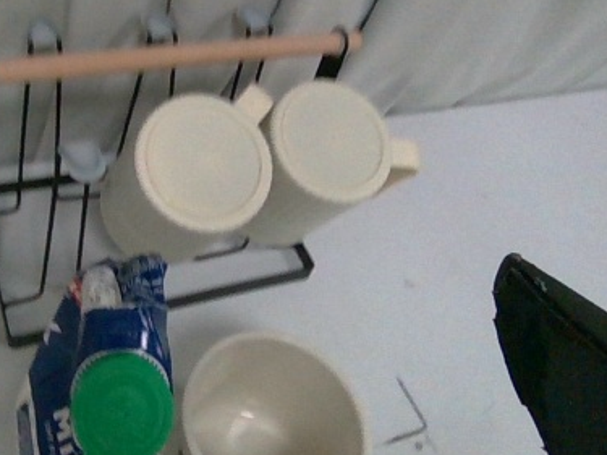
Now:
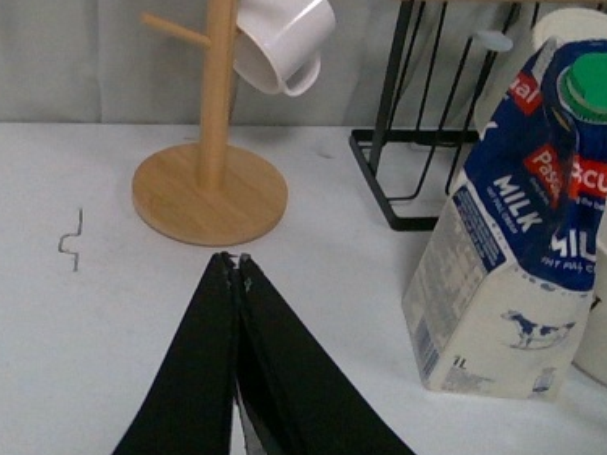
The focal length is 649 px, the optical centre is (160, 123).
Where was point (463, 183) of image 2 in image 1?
[26, 399]
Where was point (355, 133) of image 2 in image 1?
out of view
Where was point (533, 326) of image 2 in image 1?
out of view
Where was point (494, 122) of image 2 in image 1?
[55, 325]
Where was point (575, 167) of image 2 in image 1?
out of view
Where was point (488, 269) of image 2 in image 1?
out of view
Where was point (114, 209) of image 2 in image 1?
out of view
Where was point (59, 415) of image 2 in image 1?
out of view
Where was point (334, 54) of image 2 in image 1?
out of view
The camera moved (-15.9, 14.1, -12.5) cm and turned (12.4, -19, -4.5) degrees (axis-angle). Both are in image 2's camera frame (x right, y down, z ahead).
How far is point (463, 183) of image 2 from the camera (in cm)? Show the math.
Match in image 1: (26, 399)
Lens distortion: small
Corrected for the turn = (26, 399) rotated by (-12.4, 19, 4.5) degrees = (212, 573)
Parallax in y = 573 - 183 = 390 px
Pixels from centre = 573 - 123 = 450 px
Depth = (focal length · move down - pixels from centre · move ahead) / parallax = (649 · 14.1 - 450 · (-12.5)) / 390 = (9150.9 - (-5625)) / 390 = 14775.9 / 390 = 37.9 cm
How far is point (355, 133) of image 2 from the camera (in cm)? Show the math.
Match in image 1: out of view, so can't triangulate
Depth by eye ≈ 60.2 cm
